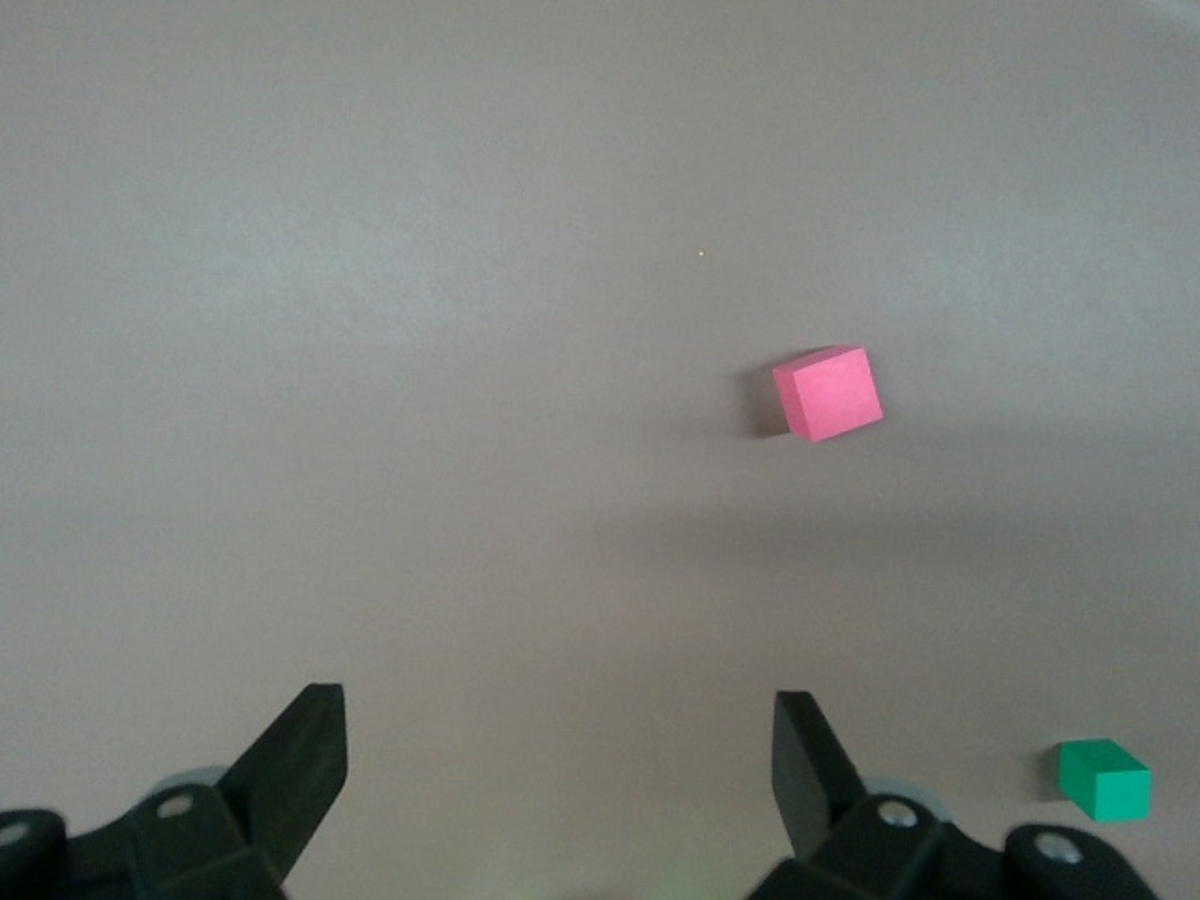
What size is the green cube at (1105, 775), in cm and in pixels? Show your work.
Real span ≈ 7.4 cm
Opposite edges: (1105, 739), (1105, 822)
Span in pixels = 822 - 739 = 83 px
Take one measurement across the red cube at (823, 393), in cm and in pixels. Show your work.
Real span ≈ 7.0 cm
Opposite edges: (784, 405), (873, 380)
Span in pixels = √((873 - 784)² + (405 - 380)²) = 92 px
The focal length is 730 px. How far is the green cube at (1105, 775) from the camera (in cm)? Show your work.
Depth = focal length × real span / span in pixels = 730 × 7.4 / 83 = 65.1 cm
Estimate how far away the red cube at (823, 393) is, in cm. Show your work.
Depth = focal length × real span / span in pixels = 730 × 7.0 / 92 = 55.5 cm
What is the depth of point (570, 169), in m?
0.591
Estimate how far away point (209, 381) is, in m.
0.611
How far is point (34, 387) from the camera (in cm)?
60.7
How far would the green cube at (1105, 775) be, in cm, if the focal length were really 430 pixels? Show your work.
Depth = focal length × real span / span in pixels = 430 × 7.4 / 83 = 38.3 cm
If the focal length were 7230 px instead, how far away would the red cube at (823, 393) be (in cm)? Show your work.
Depth = focal length × real span / span in pixels = 7230 × 7.0 / 92 = 550.1 cm
